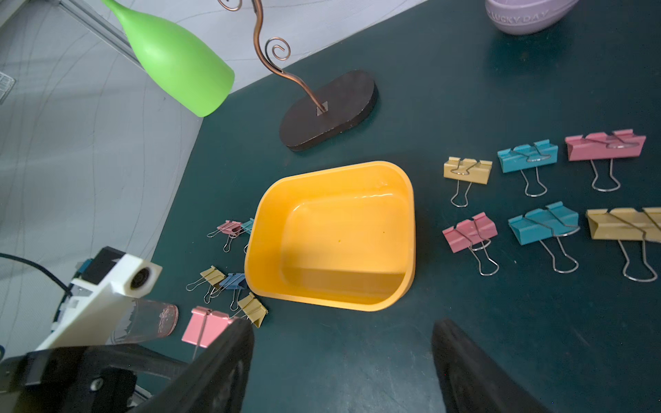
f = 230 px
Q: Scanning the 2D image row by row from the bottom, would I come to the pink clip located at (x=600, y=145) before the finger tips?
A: no
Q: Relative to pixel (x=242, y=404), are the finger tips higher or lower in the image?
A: higher
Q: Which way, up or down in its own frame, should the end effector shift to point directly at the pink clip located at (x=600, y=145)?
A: up
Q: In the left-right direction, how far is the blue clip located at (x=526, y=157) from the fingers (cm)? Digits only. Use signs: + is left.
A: -22.1
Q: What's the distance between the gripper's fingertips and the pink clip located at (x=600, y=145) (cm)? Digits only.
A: 33.6
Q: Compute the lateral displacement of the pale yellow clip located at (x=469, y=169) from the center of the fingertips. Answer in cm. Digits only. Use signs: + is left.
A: -16.8
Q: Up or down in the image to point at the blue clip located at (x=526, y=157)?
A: up
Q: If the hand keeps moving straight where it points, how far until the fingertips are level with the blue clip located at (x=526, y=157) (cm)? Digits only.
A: 20.2
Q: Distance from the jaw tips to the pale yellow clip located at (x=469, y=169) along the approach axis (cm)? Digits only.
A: 21.9
